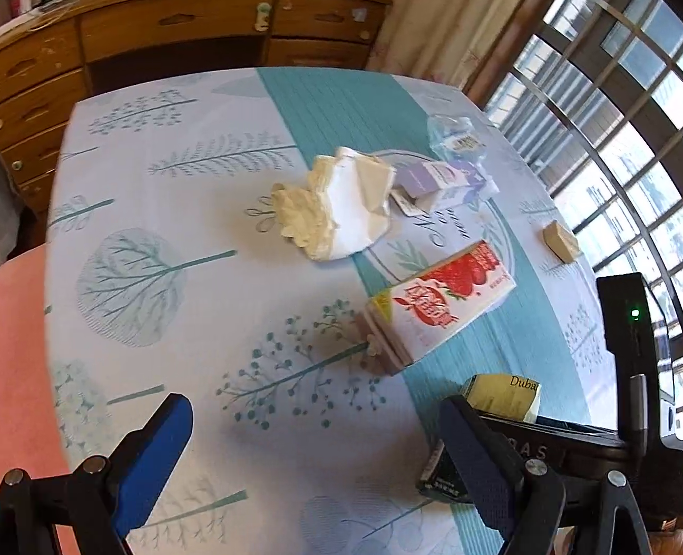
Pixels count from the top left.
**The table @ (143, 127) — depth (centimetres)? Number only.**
27.0

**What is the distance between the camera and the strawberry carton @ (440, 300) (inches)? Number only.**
8.6

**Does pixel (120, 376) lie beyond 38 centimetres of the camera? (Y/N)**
N.

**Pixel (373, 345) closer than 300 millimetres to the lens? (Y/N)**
Y.

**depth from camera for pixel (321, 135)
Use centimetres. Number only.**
32.8

